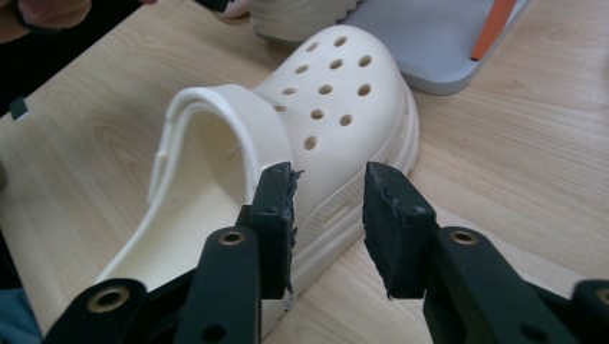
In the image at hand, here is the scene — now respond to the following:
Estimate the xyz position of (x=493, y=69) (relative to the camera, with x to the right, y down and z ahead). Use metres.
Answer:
(0.144, -0.078, 0.235)

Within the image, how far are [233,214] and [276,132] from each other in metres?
0.083

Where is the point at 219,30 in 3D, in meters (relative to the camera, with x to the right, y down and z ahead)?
(-0.101, -0.169, 0.371)

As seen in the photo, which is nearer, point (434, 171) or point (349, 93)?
point (349, 93)

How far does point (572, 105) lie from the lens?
0.667ft

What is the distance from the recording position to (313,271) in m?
0.183

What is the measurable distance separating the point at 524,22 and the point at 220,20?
1.044 ft

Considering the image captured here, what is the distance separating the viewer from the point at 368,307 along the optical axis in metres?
0.175

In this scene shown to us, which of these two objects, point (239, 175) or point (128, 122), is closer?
point (239, 175)

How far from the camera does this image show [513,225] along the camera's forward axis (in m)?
0.176

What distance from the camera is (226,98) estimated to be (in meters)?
0.139

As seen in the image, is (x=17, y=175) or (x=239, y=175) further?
(x=17, y=175)

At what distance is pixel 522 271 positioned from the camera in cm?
16.4

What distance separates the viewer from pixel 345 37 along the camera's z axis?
0.203 meters

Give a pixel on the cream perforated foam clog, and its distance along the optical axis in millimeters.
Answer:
(302, 135), 162 millimeters

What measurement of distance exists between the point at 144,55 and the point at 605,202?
1.503 ft

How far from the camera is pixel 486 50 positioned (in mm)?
226

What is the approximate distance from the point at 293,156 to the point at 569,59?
0.737 feet
